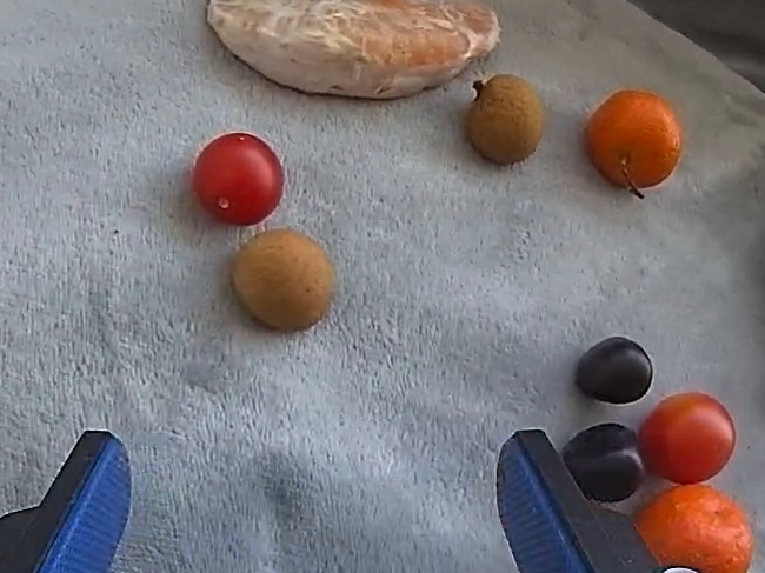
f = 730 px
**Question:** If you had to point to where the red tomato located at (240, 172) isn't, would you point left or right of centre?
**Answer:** Right

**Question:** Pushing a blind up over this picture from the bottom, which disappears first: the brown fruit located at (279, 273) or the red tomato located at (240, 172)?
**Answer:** The brown fruit

